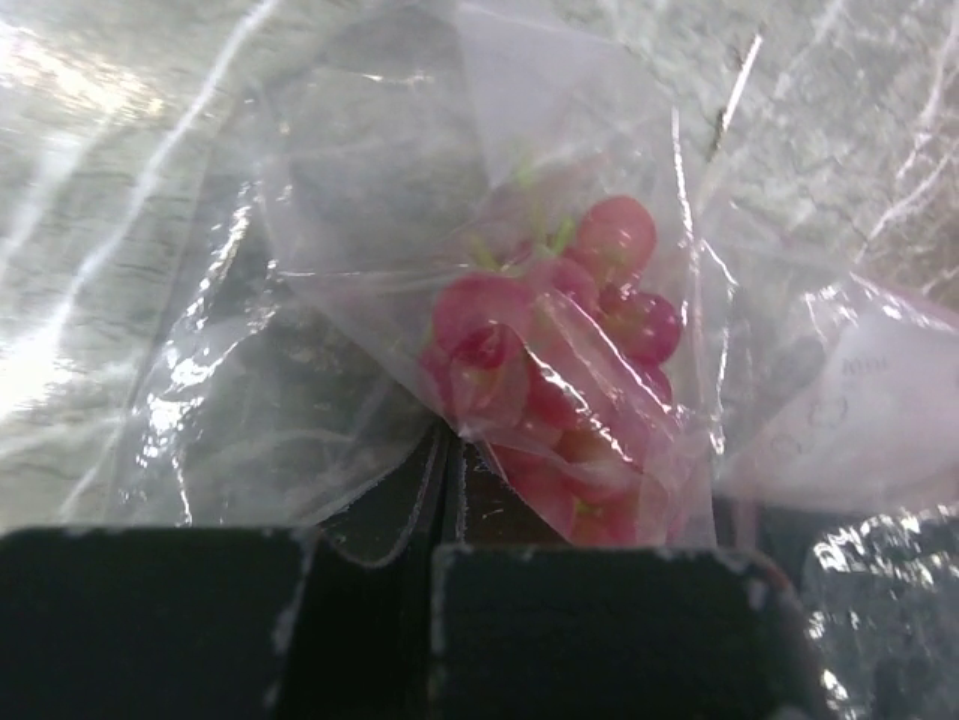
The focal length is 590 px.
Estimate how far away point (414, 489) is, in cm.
9.6
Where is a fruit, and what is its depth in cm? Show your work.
Pixel: (615, 243)
Endpoints: (588, 270), (643, 209)
Span in the image = sqrt((643 - 588)^2 + (270 - 209)^2) = 82 px
Real span ≈ 2.3 cm
Distance from the camera = focal length * real span / span in the image = 590 * 2.3 / 82 = 16.5 cm
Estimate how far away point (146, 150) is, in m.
0.109
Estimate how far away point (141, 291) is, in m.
0.115
